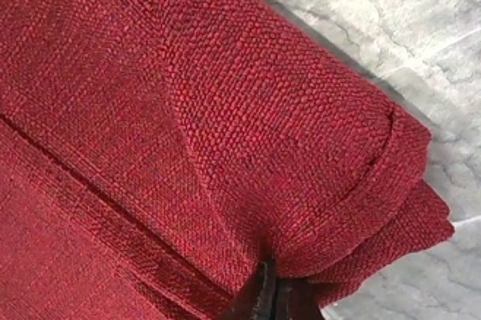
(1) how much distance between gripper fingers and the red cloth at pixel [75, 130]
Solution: about 6.2 centimeters
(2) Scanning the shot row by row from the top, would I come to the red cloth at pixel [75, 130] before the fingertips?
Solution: yes
